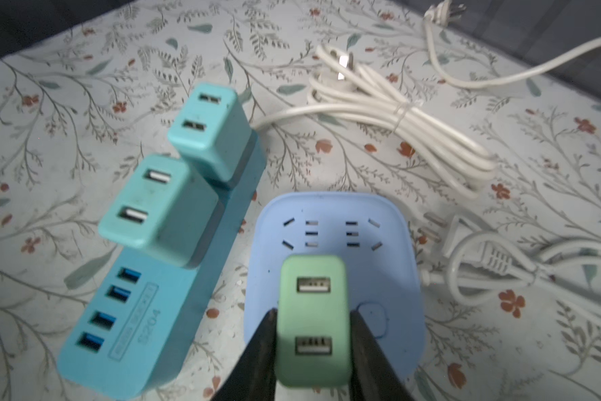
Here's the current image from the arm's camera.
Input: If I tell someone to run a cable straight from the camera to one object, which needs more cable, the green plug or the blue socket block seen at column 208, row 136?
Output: the blue socket block
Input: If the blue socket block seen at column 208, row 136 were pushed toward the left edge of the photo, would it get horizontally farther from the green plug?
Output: yes
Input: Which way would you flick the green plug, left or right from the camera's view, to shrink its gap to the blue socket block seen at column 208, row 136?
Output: left
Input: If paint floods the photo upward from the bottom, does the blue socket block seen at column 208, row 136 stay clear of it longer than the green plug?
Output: yes
